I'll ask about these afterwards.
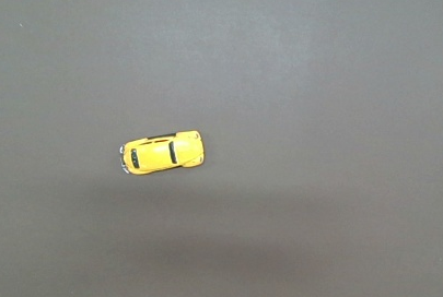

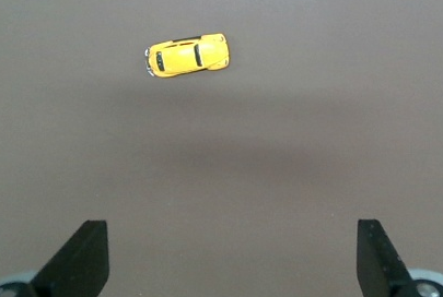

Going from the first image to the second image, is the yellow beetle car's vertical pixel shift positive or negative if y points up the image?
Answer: positive
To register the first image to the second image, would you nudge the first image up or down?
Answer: up
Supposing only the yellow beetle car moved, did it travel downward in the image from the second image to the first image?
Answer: yes
